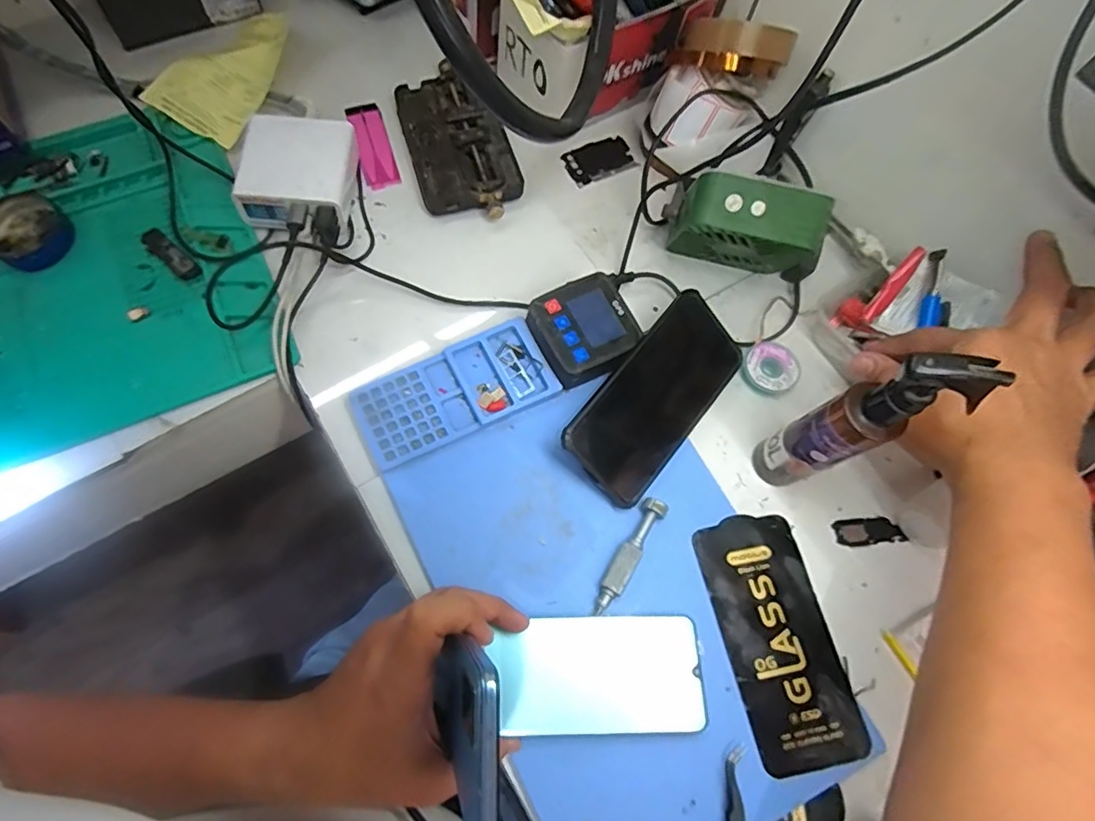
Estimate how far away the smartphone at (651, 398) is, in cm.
40.5
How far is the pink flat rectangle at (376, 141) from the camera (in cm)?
50.6
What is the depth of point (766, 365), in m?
0.434
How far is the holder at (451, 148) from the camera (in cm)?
49.7
